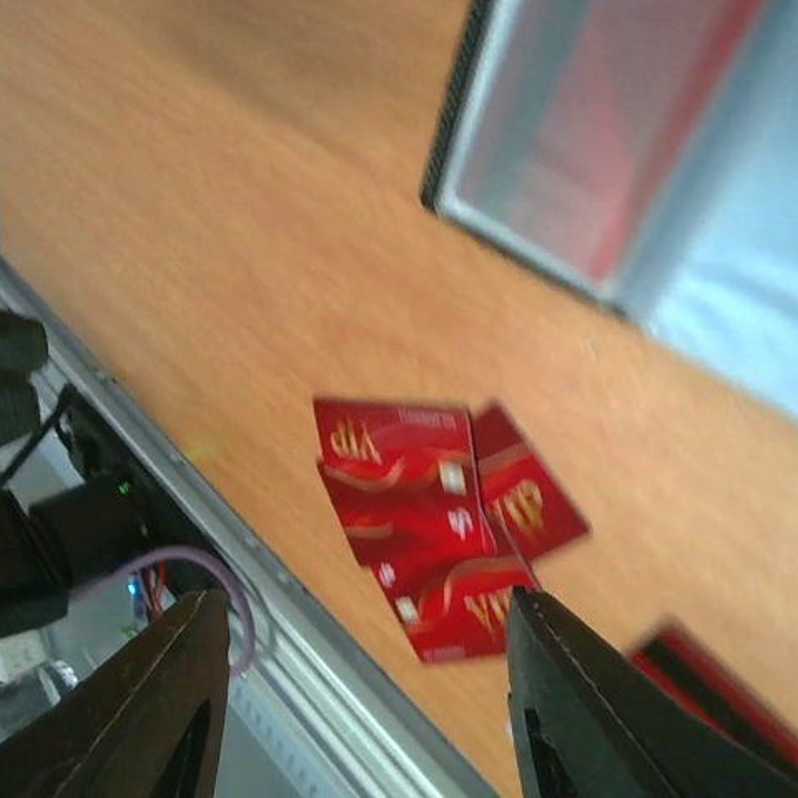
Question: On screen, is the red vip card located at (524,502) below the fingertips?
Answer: No.

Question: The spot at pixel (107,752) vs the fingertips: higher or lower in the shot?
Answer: Lower.

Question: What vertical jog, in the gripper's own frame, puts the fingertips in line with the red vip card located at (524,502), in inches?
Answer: 2 inches down.

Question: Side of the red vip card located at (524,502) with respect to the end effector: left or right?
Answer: Right.

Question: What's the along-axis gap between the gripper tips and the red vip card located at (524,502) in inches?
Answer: Approximately 4 inches.

